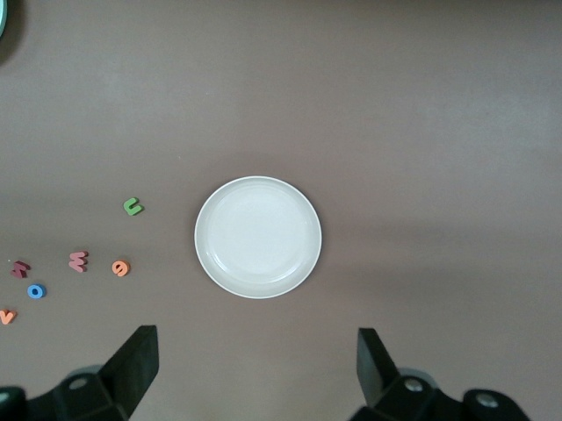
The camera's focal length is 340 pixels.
Length of the straight line joining the plate at (258, 237) and the surface at (536, 317)? Measure in m.
=> 0.493
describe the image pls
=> A white plate sits on a plain grey-brown surface with a few small colourful letter-shaped pieces to its left, a bit of a teal object in the top left corner, and two black gripper fingers at the bottom.
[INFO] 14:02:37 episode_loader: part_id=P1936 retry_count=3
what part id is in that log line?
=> The part id is P1936.
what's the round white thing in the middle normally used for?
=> Serving food
What's the camera depth reading for the surface at (306, 404)? Measure in m.
=> 0.612
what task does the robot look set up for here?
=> Probably moving small letters onto a plate
Tell me how far into the scene the plate at (258, 237) sits, measured from the camera. Measure in m.
=> 0.550
